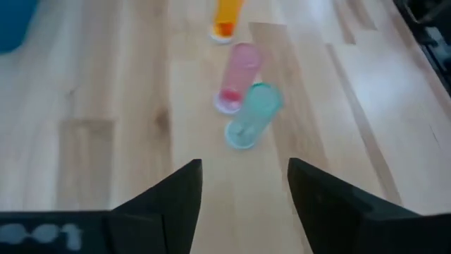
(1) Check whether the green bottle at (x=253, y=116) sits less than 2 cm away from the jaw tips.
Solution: No
